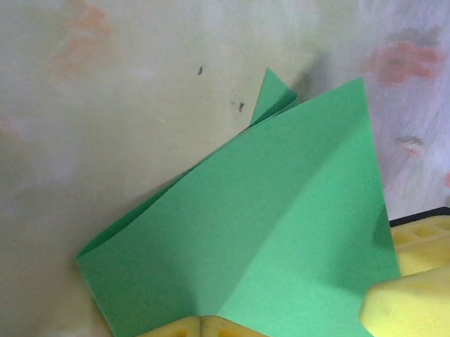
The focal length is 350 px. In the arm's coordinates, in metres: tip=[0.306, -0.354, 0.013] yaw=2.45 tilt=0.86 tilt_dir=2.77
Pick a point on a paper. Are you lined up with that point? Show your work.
Paper: pixel (269, 239)
Going straight down, the gripper lands at: (201, 311)
Error right in the image ≈ 0.023 m
Error up in the image ≈ 0.016 m
Image right, in the arm's axes = (cos(yaw), sin(yaw)) = (cos(2.45), sin(2.45)) = (-0.770, 0.638)
Image up, in the arm's axes = (-sin(yaw), cos(yaw)) = (-0.638, -0.770)
Move = error right × image right + error up × image up = 0.023 × (-0.770, 0.638) + 0.016 × (-0.638, -0.770) = (-0.028, 0.002) m
Target = tip + move = (0.306, -0.354) + (-0.028, 0.002) = (0.278, -0.352) m
Length of the move = √((-0.028)² + 0.002²) = 0.028 m
Lined up (within 0.02 m)? 0.028 ≥ 0.02, so no
